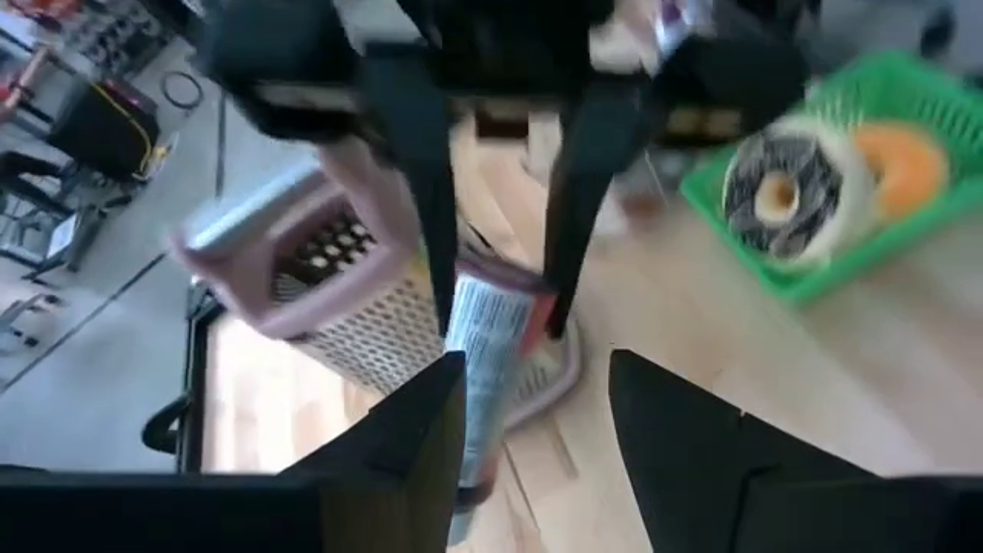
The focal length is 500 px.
Aim at the orange-glazed doughnut image vertical direction ... up
Aim at the green basket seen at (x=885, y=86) image vertical direction ... up
the green basket offset from gripper (L/R) ... right by 9.7 in
tool tip to the orange-glazed doughnut along axis ... 8.4 in
axial distance tip to the green basket ... 10.0 in
